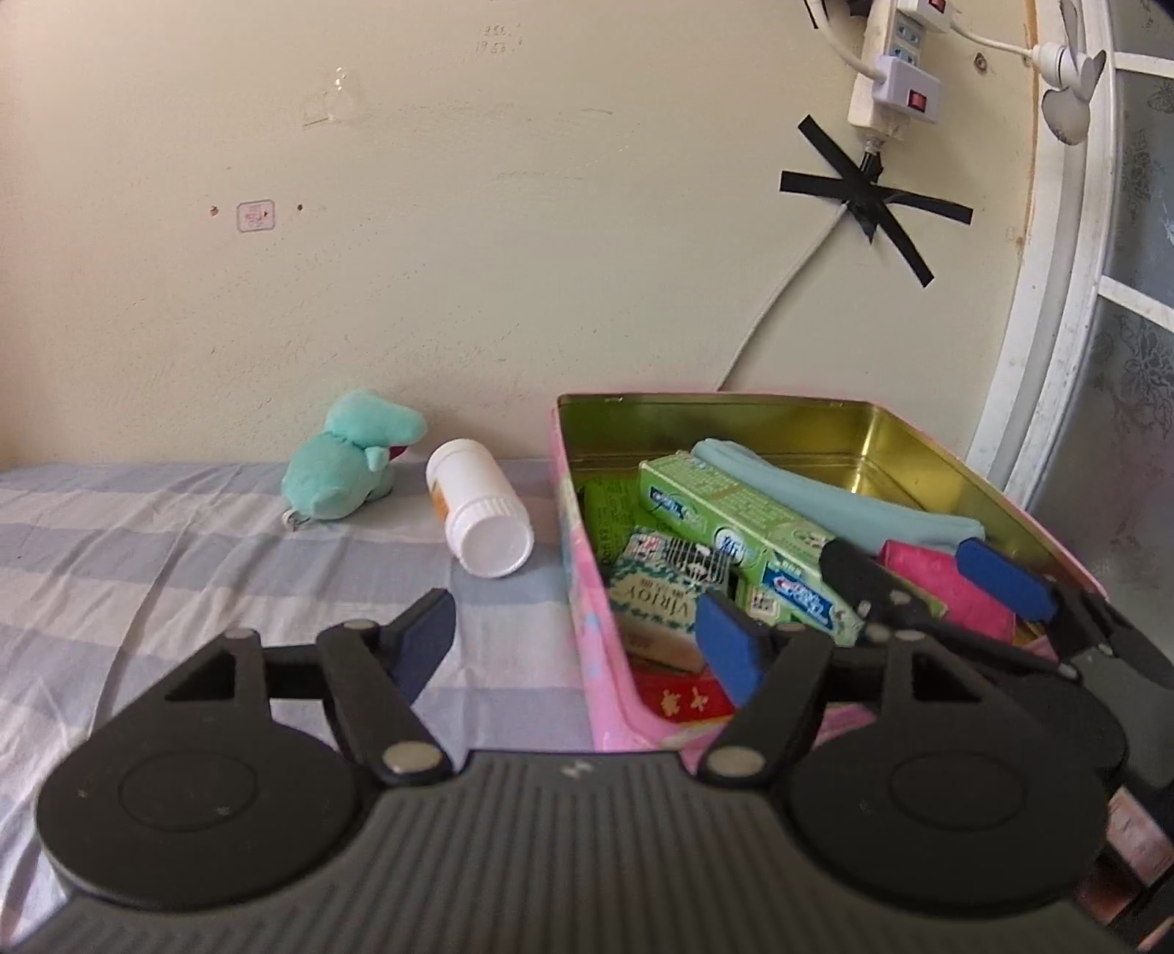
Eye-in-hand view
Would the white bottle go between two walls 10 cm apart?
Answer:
Yes.
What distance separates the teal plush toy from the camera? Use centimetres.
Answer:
In this image, the depth of the teal plush toy is roughly 34.5 cm.
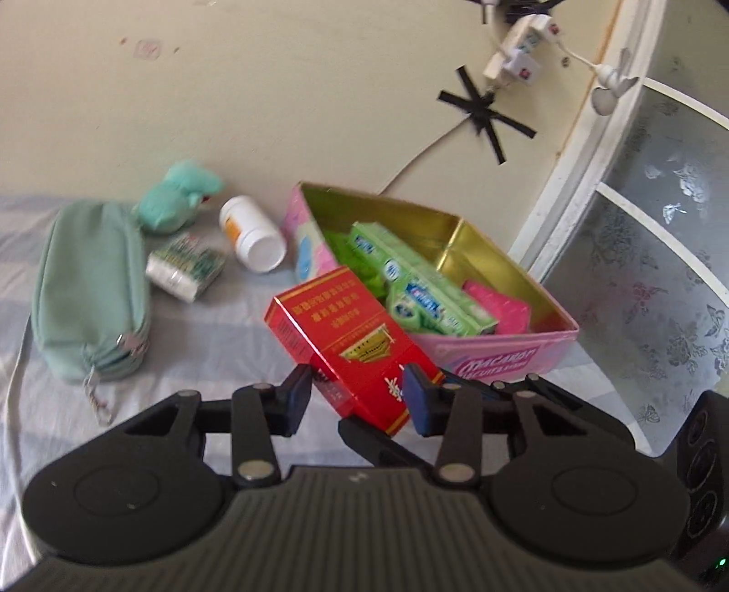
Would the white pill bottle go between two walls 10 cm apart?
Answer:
Yes.
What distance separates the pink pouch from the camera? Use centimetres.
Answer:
In this image, the depth of the pink pouch is roughly 37.8 cm.
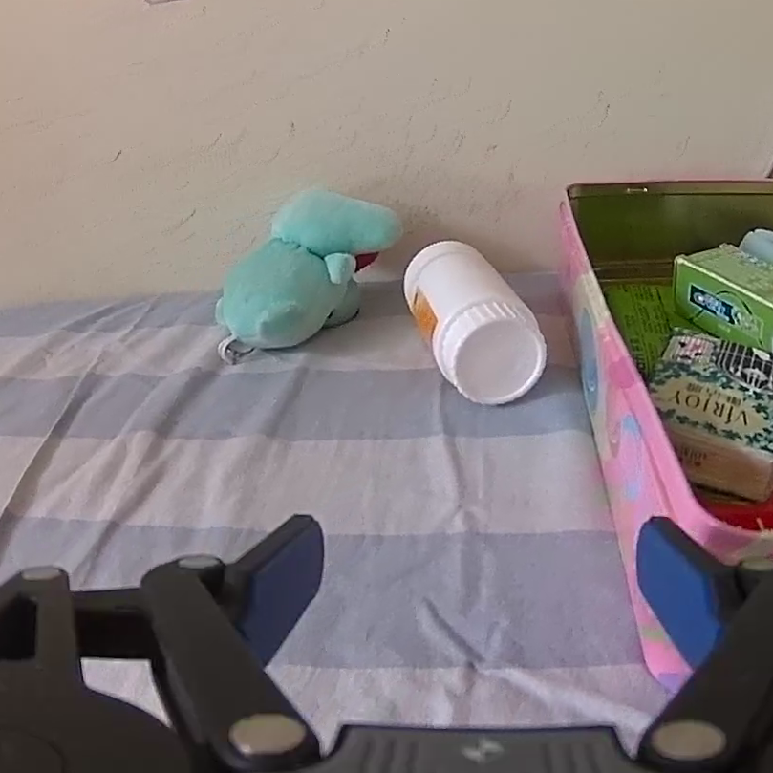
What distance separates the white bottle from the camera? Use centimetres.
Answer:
In this image, the depth of the white bottle is roughly 31.6 cm.
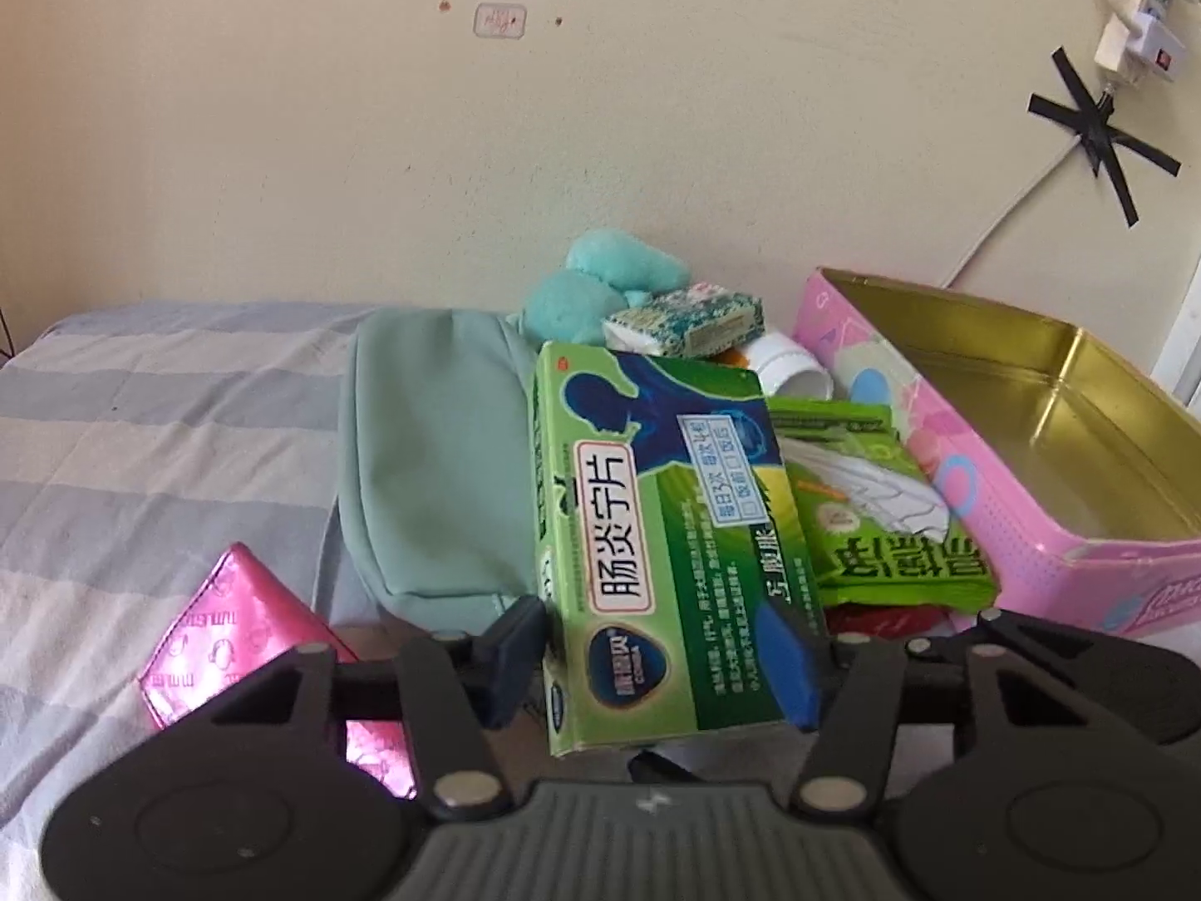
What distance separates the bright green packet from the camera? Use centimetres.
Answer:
In this image, the depth of the bright green packet is roughly 21.3 cm.
